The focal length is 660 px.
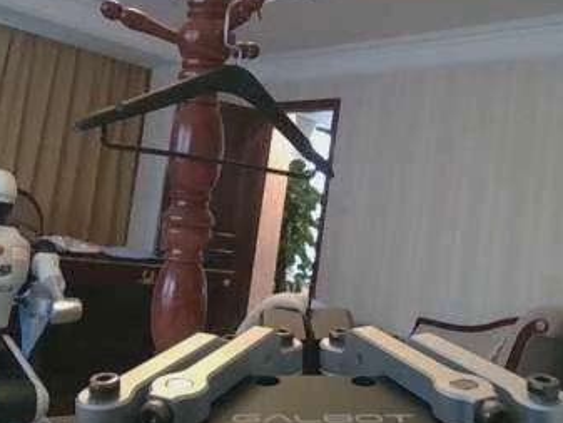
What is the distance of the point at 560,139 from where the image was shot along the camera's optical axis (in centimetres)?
362.2

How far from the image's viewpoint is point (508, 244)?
378.2 cm

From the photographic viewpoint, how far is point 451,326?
388.8 centimetres

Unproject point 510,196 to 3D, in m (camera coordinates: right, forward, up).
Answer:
(1.320, 3.804, 0.089)

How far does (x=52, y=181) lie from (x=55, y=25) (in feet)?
3.766

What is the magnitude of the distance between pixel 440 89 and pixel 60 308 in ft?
9.253

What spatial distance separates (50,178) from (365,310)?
2.490 m

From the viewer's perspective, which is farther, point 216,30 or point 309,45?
point 309,45

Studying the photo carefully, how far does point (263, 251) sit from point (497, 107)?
243.4 centimetres

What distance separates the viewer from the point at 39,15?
4331mm

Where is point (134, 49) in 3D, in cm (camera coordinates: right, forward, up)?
(-112.7, 492.6, 124.3)

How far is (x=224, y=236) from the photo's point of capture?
5255 mm

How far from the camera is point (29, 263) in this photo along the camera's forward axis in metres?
2.585

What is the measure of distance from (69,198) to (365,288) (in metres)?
2.322

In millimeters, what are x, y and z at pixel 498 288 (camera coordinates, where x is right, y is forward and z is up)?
(1241, 3799, -437)

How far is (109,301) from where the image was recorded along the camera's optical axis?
11.113 ft

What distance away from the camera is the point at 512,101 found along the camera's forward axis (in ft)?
12.651

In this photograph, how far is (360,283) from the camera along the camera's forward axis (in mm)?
4523

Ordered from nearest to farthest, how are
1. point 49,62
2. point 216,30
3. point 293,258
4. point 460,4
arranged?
1. point 216,30
2. point 460,4
3. point 49,62
4. point 293,258

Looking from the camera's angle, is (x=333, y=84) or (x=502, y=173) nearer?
(x=502, y=173)

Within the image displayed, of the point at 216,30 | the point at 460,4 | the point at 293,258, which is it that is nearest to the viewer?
the point at 216,30

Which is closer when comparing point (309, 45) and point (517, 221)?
point (517, 221)

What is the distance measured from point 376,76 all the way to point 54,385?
2.909m
